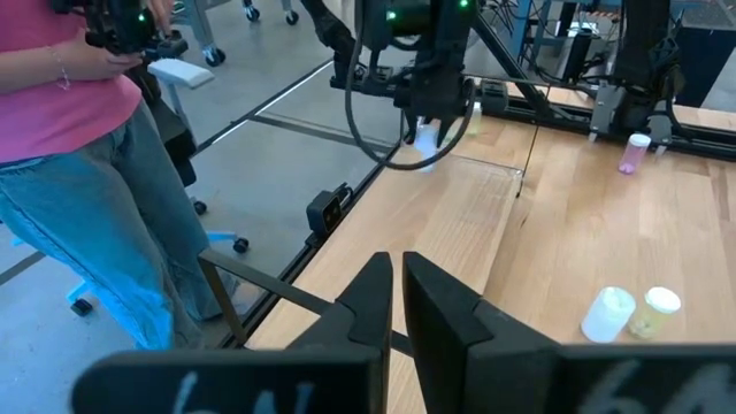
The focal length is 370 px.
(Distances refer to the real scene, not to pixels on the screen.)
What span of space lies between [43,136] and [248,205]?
1328 millimetres

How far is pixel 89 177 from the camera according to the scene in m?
0.734

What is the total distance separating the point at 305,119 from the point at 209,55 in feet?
5.165

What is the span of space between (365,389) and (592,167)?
0.714 m

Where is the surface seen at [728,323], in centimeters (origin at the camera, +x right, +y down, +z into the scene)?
(40.0, 13.1, 40.6)

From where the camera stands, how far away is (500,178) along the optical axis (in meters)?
0.546

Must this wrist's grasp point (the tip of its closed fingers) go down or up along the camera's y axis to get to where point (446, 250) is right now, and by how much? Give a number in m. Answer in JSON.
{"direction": "down", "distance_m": 0.036}

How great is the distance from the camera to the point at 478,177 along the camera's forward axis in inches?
21.74

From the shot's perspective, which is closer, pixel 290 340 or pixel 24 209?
pixel 290 340

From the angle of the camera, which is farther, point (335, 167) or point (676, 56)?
point (335, 167)

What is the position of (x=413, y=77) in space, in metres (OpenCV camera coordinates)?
(0.055, -0.148, 0.430)

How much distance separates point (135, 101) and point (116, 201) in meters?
0.221

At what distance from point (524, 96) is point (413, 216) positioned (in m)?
0.433

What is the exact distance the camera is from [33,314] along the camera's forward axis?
58.83 inches

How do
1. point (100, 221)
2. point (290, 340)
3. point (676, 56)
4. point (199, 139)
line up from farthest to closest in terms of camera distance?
1. point (199, 139)
2. point (100, 221)
3. point (676, 56)
4. point (290, 340)

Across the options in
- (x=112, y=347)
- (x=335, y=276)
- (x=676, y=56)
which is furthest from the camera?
(x=112, y=347)

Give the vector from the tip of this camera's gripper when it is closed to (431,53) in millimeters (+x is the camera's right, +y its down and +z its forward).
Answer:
(63, -188, 305)

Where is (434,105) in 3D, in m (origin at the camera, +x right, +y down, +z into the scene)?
(0.078, -0.115, 0.427)

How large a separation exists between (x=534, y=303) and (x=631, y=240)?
0.187 meters

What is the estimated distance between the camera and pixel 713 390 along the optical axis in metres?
0.035

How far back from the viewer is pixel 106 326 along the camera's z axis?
143.4cm

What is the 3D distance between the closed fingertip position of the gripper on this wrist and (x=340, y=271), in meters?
0.336

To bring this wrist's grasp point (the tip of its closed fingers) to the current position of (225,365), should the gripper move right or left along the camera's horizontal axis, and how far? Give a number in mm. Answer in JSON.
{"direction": "left", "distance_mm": 23}

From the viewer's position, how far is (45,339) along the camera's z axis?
1403 millimetres

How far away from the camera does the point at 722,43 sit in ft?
6.391

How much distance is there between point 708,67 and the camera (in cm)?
204.6

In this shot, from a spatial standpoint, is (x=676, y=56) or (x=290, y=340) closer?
(x=290, y=340)
